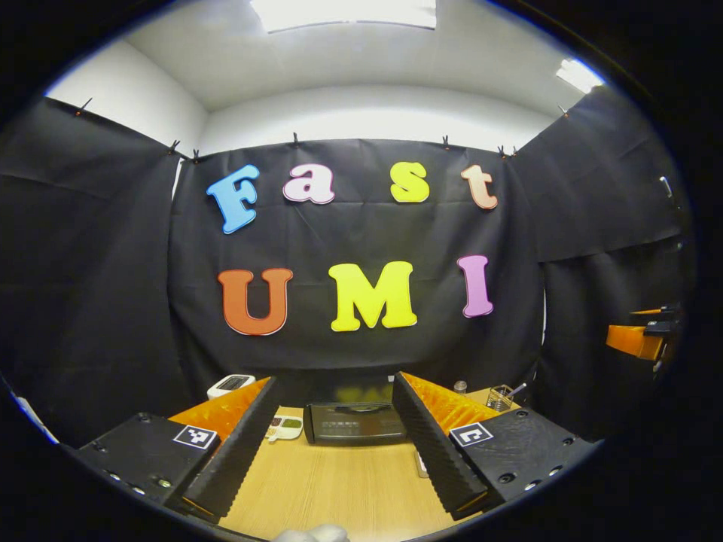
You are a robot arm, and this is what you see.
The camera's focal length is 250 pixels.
At what distance from the camera does the palette located at (285, 427) appear? Reply in plain English.
From where the picture was taken, the palette located at (285, 427) is about 58.3 centimeters away.

At what distance from the camera does the electric oven located at (355, 421) appear? Reply in plain English.
From where the picture was taken, the electric oven located at (355, 421) is about 49.5 centimeters away.

At what distance from the camera does pixel (236, 168) appear? Reply in plain English.
From where the picture was taken, pixel (236, 168) is about 91.7 centimeters away.

At what distance from the camera does pixel (311, 203) appear? Reply in plain English.
From where the picture was taken, pixel (311, 203) is about 93.7 centimeters away.

At what distance from the camera does pixel (279, 329) appear? Reply in plain English.
From where the picture was taken, pixel (279, 329) is about 83.3 centimeters away.

At what distance from the camera does pixel (428, 319) appear? Reply in plain English.
From where the picture was taken, pixel (428, 319) is about 90.6 centimeters away.

Using depth, how far is the electric oven located at (355, 421) from the palette located at (285, 427)? Reply in plain English.
A string stretched from the electric oven located at (355, 421) to the palette located at (285, 427) would measure 27.5 centimeters.

